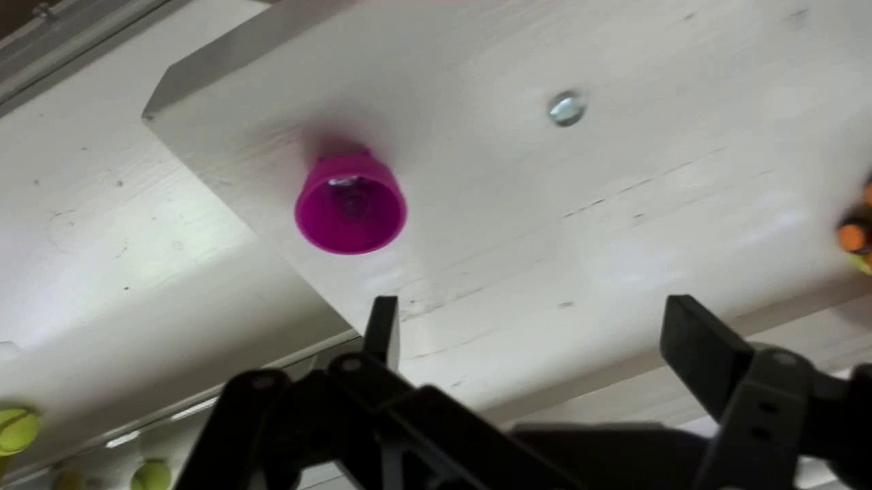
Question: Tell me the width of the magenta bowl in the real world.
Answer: Approximately 5.3 centimeters.

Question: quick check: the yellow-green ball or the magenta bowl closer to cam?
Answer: The magenta bowl.

